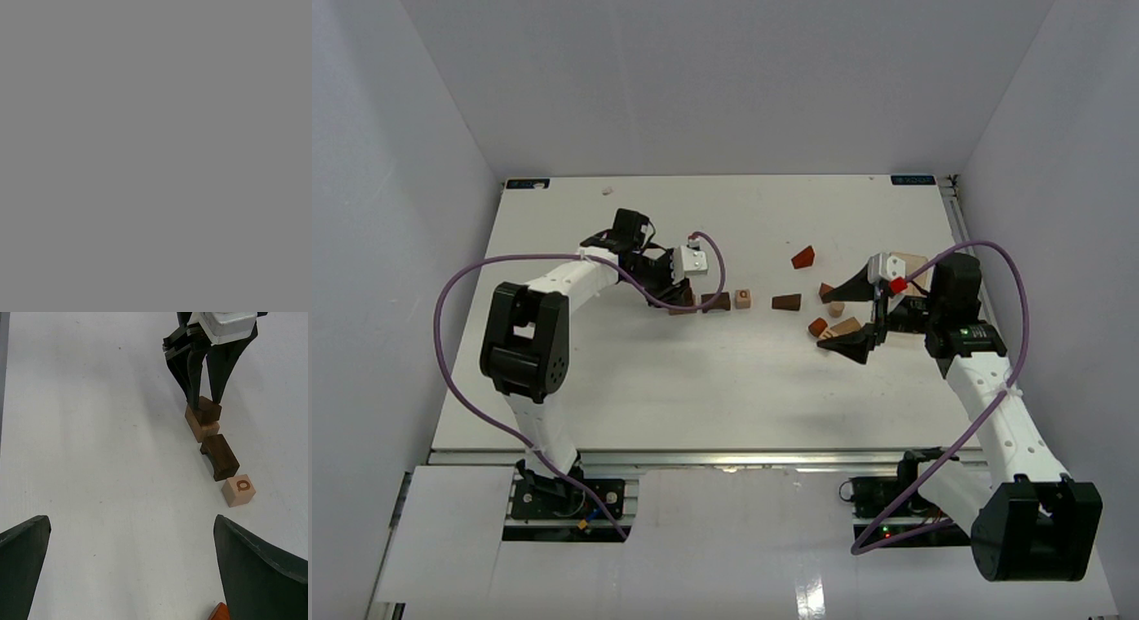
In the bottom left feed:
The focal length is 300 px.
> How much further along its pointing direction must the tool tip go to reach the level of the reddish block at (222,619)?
About 1.2 cm.
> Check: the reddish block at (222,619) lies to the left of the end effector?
No.
